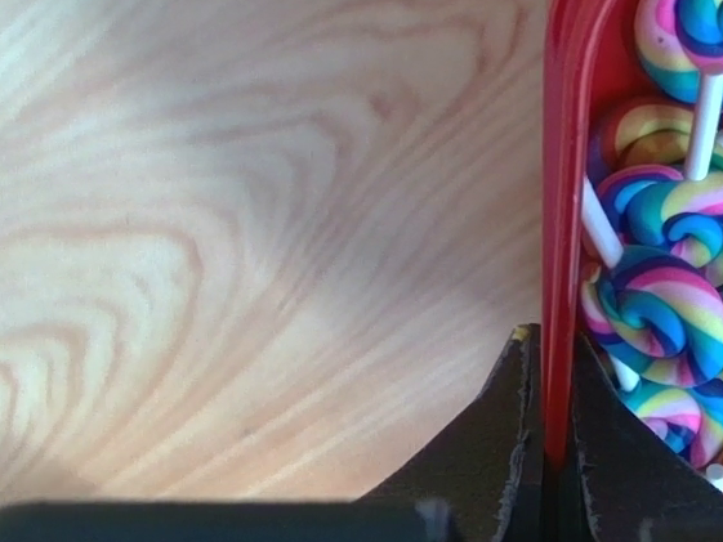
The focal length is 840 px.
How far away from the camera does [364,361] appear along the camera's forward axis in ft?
0.56

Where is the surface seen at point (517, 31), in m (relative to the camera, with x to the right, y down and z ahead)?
(0.024, -0.037, 0.126)

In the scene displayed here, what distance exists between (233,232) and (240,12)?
4.1 centimetres

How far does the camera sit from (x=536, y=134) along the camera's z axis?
0.447 feet

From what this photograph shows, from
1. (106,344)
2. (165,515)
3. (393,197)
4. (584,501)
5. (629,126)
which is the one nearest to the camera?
(165,515)

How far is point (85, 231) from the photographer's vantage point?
0.16 metres

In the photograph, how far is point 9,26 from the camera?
0.14 meters

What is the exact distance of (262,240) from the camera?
15.5 cm

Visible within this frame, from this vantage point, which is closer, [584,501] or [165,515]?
[165,515]

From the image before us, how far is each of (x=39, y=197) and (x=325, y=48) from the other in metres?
0.06

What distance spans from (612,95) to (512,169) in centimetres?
2.2

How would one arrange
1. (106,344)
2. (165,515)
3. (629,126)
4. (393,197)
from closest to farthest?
(165,515) < (629,126) < (393,197) < (106,344)

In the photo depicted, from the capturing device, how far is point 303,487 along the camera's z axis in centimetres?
19.7

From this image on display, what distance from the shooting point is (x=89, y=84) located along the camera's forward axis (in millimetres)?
140

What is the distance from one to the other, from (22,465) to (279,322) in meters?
0.07

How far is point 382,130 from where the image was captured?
13.9cm

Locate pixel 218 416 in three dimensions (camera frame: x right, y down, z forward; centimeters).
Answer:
(-2.8, 3.0, 18.4)

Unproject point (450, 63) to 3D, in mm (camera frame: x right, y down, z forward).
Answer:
(14, -33, 131)

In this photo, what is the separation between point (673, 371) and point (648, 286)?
18 millimetres

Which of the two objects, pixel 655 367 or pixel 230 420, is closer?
pixel 655 367

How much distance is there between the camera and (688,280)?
0.13 m

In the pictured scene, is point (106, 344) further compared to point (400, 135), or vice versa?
point (106, 344)

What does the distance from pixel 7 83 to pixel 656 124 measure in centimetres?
10.0
